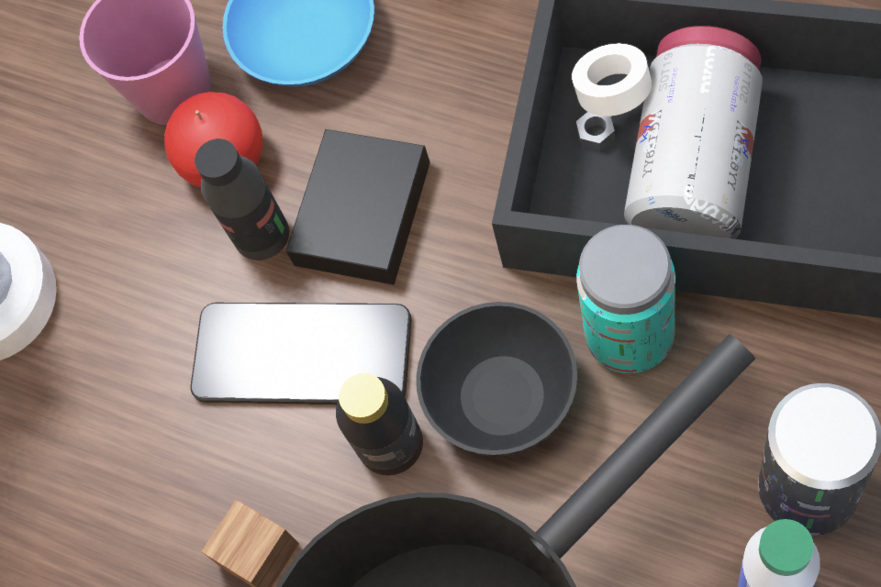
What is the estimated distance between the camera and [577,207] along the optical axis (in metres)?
1.09

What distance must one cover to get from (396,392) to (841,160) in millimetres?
372

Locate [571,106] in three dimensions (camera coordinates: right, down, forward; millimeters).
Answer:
(99, -142, 1122)

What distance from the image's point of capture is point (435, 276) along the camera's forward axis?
108.6 cm

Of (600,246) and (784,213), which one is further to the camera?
(784,213)

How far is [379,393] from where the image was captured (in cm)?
94.5

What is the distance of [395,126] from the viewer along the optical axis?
44.91 inches

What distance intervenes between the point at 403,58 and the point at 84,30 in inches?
9.60

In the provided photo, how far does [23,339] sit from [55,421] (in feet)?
0.22

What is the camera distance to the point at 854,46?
1.06 m

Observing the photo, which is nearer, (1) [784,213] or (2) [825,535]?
(2) [825,535]

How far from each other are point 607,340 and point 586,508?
0.464 ft

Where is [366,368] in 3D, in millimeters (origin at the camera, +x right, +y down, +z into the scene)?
(-53, 53, 1057)

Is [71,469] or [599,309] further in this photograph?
[71,469]

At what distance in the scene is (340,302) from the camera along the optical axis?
3.573 feet

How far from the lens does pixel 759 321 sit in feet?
3.40

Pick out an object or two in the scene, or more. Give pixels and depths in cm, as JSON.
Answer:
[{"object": "bowl", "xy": [295, 38], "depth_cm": 118.1}, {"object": "jar", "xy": [627, 298], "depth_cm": 92.7}]

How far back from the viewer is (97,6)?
111.5cm
